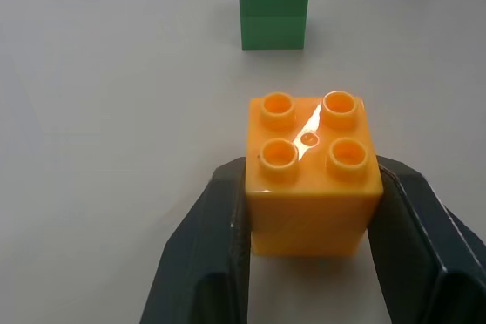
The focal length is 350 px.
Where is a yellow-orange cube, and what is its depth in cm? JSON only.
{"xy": [314, 188], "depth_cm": 7.7}
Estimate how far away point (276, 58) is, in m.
0.170
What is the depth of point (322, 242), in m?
0.093
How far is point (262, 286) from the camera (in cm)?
9.2
